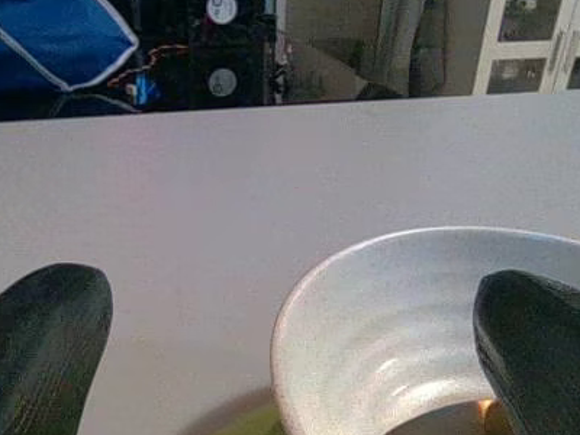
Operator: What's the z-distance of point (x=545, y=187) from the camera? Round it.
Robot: 48 cm
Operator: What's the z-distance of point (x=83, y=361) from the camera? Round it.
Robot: 9 cm
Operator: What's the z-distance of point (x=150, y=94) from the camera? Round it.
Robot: 88 cm
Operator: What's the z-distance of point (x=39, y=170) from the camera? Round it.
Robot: 48 cm
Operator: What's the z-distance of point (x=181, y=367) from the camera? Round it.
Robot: 27 cm
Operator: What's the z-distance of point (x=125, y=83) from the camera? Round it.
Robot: 77 cm
